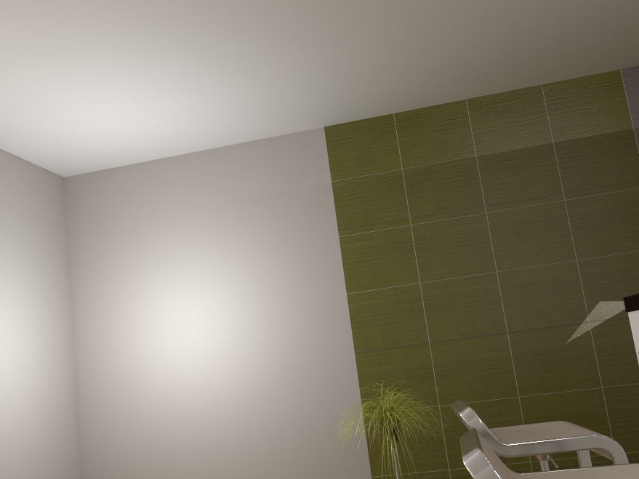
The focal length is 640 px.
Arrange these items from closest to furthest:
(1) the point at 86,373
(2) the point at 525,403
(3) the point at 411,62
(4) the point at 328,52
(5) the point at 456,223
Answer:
(4) the point at 328,52 → (3) the point at 411,62 → (2) the point at 525,403 → (5) the point at 456,223 → (1) the point at 86,373

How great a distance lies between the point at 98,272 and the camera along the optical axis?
496 cm

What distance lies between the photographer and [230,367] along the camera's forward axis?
4.64 m

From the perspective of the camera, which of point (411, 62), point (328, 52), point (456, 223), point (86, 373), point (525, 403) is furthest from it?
point (86, 373)

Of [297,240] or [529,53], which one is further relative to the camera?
[297,240]

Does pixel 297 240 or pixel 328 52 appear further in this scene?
pixel 297 240

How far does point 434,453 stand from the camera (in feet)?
14.1

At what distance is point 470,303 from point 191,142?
2314 millimetres

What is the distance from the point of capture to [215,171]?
4.91m

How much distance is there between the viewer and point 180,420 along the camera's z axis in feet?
15.2

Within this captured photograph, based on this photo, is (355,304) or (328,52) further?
(355,304)

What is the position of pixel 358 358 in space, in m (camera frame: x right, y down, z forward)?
(0.27, 0.83, 4.48)

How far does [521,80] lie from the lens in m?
4.43

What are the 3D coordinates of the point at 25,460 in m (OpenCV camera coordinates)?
(-1.91, 1.43, 4.13)

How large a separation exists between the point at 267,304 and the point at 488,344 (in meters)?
1.57

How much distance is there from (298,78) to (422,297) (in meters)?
1.70

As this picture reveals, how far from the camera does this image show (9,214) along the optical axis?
4.39 m

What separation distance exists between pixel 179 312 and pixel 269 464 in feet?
4.19

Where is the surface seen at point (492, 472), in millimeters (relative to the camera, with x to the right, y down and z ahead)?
(294, 397, 1093)

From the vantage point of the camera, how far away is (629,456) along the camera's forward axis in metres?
4.07

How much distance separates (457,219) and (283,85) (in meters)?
1.53

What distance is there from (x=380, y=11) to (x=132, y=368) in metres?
3.10

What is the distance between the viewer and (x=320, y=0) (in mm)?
3136
